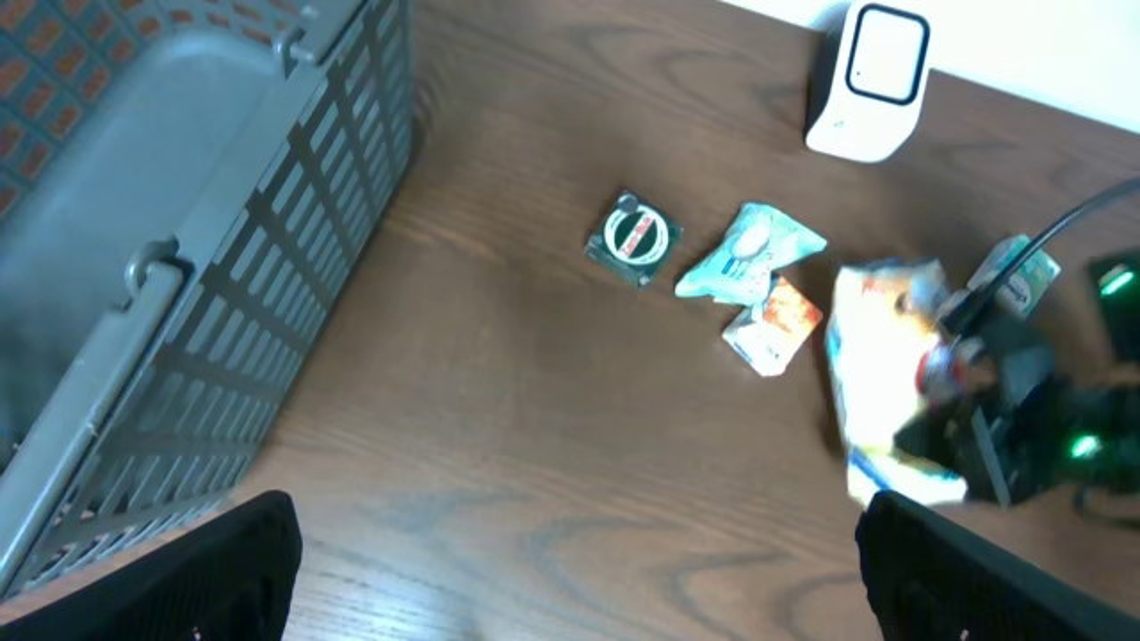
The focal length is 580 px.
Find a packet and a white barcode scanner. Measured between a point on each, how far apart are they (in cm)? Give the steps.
Packet: pixel (770, 241), depth ≈ 49.4 cm
White barcode scanner: pixel (873, 63), depth ≈ 51.3 cm
Difference across the image ≈ 19.1 cm
Depth difference = 51.3 − 49.4 = 1.9 cm
Straight-line distance = √(difference across the image² + depth difference²) = √(19.1² + 1.9²) = 19.2 cm
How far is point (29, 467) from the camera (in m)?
0.171
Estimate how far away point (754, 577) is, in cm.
46.2
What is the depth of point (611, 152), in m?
0.540
